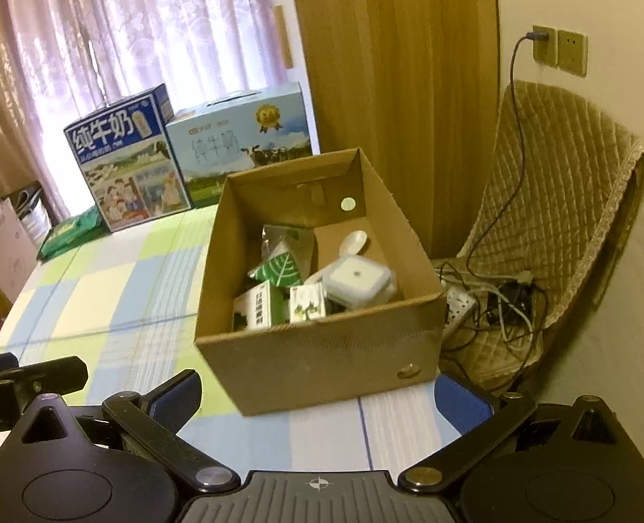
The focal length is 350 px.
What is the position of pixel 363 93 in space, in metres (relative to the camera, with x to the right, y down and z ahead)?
(0.097, -0.395, 0.771)

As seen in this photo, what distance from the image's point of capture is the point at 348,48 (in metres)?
0.698

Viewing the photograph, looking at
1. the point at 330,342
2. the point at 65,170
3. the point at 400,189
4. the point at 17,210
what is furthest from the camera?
the point at 65,170

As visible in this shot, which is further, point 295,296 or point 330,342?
point 295,296

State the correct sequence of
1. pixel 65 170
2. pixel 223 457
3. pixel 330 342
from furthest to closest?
pixel 65 170 → pixel 223 457 → pixel 330 342

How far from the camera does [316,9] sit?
24.99 inches

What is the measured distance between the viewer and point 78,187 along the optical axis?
1484mm

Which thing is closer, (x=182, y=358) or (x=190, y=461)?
(x=190, y=461)

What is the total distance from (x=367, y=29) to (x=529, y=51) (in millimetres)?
379

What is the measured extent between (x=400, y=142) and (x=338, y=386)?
2.302ft

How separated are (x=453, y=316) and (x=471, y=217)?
398mm

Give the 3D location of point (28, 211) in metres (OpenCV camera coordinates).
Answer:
(-1.366, -0.264, 1.251)

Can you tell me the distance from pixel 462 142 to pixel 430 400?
77.0 centimetres

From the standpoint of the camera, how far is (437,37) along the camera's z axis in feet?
2.294

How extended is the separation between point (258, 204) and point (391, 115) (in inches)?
17.75

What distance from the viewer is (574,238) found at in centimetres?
56.4

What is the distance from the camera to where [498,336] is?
75.0cm

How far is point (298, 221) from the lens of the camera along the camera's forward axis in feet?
1.952

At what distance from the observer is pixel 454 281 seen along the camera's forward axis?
34.93 inches

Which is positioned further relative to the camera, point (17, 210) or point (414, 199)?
point (17, 210)

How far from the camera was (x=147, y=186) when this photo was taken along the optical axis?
27.09 inches

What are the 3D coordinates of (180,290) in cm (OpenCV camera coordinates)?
(-22.6, 4.4, 54.1)

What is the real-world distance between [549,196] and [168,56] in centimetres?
152.6
